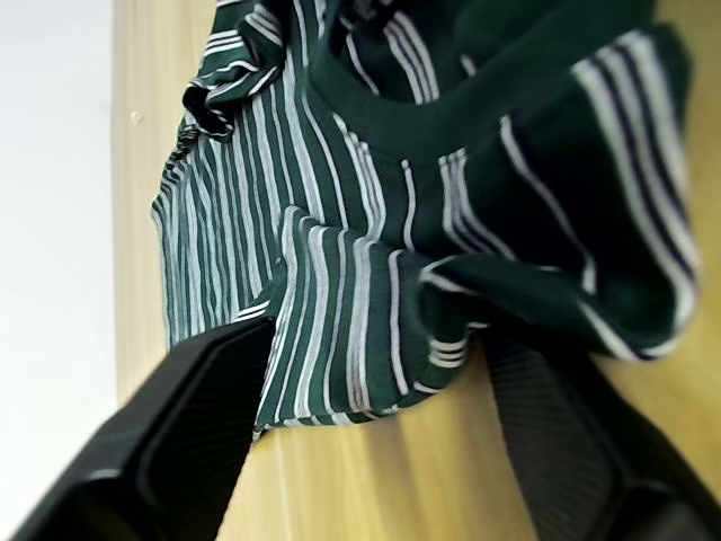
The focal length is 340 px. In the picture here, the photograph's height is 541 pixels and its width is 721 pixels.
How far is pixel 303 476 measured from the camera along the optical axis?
6.09 inches

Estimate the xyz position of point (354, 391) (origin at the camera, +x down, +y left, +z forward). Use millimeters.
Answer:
(34, 4, 116)

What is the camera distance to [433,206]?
0.303 feet

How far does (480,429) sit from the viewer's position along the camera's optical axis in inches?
3.76

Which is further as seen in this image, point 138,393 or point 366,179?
point 366,179

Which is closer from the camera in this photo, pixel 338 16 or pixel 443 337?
pixel 443 337

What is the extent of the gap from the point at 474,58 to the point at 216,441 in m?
0.11

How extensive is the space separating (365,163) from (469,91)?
0.04m

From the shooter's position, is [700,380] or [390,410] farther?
[390,410]

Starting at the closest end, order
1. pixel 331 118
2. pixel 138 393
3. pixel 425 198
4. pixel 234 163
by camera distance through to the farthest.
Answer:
pixel 138 393 → pixel 425 198 → pixel 331 118 → pixel 234 163

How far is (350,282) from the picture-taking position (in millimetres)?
116

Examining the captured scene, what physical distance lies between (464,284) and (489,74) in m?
0.06

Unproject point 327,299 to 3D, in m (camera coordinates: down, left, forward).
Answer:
(0.002, 0.014, 0.126)

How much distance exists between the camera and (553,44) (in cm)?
7.4

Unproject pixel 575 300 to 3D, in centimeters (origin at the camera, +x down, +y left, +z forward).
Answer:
(0.1, -3.9, 6.3)

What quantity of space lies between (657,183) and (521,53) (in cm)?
4.4

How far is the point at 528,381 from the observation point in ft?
0.23

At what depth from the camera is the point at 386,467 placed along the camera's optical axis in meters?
0.12

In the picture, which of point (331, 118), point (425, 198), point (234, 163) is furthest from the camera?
point (234, 163)

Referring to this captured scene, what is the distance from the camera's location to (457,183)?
90mm

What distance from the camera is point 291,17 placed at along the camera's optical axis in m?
0.17

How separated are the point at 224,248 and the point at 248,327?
0.561 ft

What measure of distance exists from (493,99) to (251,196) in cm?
15.3
